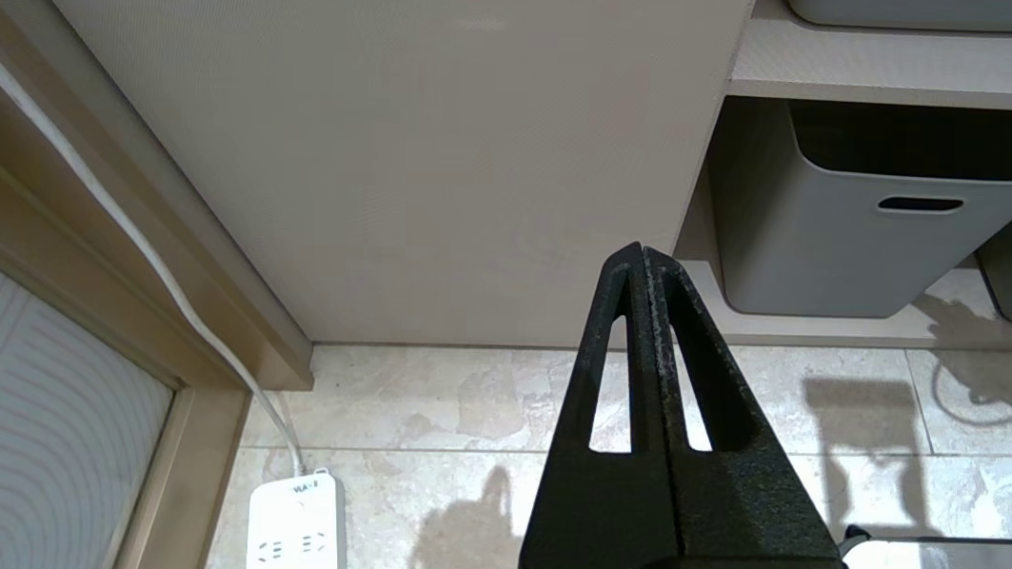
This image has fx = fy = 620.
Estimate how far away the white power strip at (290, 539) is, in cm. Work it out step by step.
Actual span ≈ 10.3 cm
Edge pixels: (248, 539), (341, 539)
Apparent span = 341 − 248 = 93 px
Distance from the camera = focal length × actual span / apparent span = 620 × 10.3 / 93 = 68.7 cm
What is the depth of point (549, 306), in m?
0.71
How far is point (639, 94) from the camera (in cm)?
43.1
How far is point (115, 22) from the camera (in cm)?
37.4
